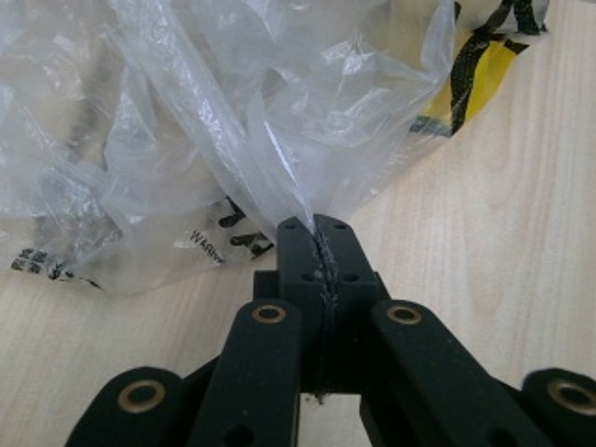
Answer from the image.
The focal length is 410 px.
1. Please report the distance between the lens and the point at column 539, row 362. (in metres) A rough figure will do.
about 0.13 meters
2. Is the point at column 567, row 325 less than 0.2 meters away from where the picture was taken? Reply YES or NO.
YES
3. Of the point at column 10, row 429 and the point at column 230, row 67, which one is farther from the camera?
the point at column 230, row 67
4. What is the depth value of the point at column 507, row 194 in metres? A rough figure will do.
about 0.15 meters
